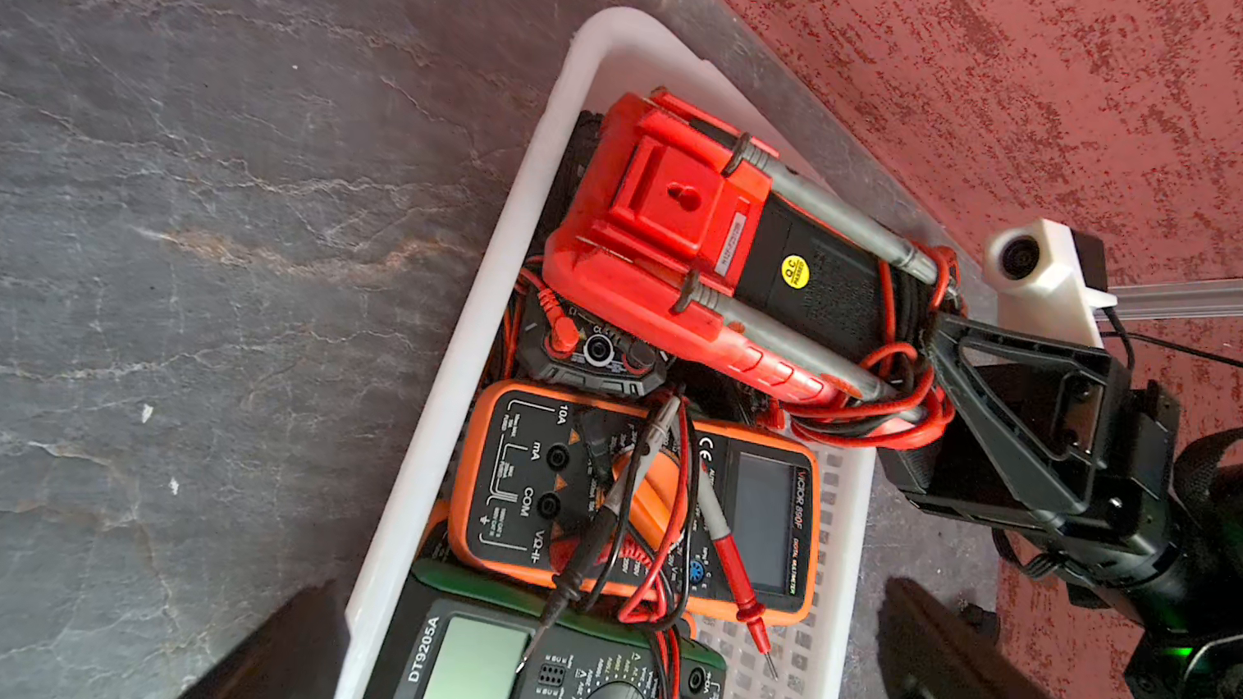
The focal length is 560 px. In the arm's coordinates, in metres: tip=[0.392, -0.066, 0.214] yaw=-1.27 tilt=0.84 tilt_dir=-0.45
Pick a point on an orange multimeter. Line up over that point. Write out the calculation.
Orange multimeter: at (550, 441)
Spot straight below the gripper: (417, 500)
Error right in the image ≈ 0.068 m
Error up in the image ≈ 0.008 m
Image right, in the arm's axes = (cos(yaw), sin(yaw)) = (cos(-1.27), sin(-1.27)) = (0.296, -0.955)
Image up, in the arm's axes = (-sin(yaw), cos(yaw)) = (0.955, 0.296)
Move = error right × image right + error up × image up = 0.068 × (0.296, -0.955) + 0.008 × (0.955, 0.296) = (0.028, -0.063) m
Target = tip + move = (0.392, -0.066) + (0.028, -0.063) = (0.420, -0.129) m
Length of the move = √(0.028² + (-0.063)²) = 0.069 m
Lined up before moving (within 0.02 m)? 0.069 ≥ 0.02, so no
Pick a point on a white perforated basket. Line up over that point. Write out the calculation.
White perforated basket: at (626, 56)
Spot straight below the gripper: (417, 500)
Error right in the image ≈ 0.087 m
Error up in the image ≈ 0.165 m
Image right, in the arm's axes = (cos(yaw), sin(yaw)) = (cos(-1.27), sin(-1.27)) = (0.296, -0.955)
Image up, in the arm's axes = (-sin(yaw), cos(yaw)) = (0.955, 0.296)
Move = error right × image right + error up × image up = 0.087 × (0.296, -0.955) + 0.165 × (0.955, 0.296) = (0.183, -0.034) m
Target = tip + move = (0.392, -0.066) + (0.183, -0.034) = (0.575, -0.100) m
Length of the move = √(0.183² + (-0.034)²) = 0.186 m
Lined up before moving (within 0.02 m)? 0.186 ≥ 0.02, so no
